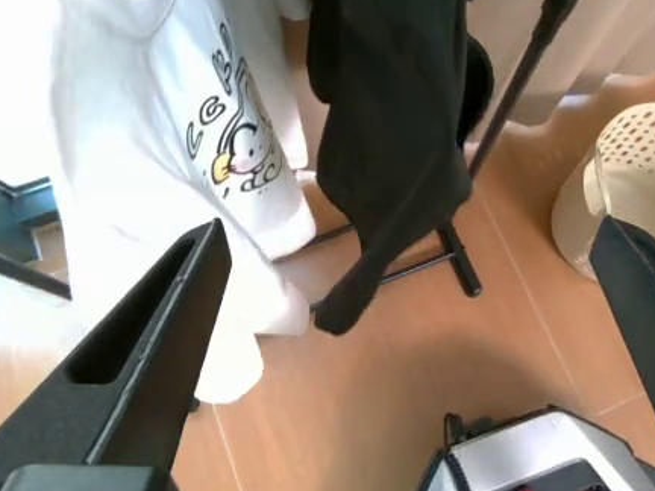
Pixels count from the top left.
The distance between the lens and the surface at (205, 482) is 1133 millimetres.
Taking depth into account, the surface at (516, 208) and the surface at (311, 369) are 682 millimetres apart.
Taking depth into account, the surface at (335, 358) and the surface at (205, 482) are 403 millimetres apart.
